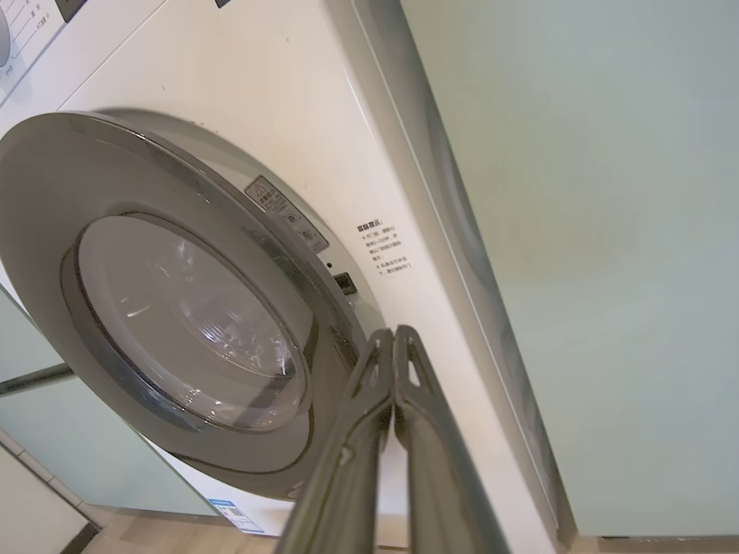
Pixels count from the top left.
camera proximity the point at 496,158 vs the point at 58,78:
the point at 496,158
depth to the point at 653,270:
24.0 cm
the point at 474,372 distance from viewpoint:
32.3 cm
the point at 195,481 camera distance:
66.8 cm
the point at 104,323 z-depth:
48.7 cm
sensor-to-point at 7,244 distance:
40.6 cm
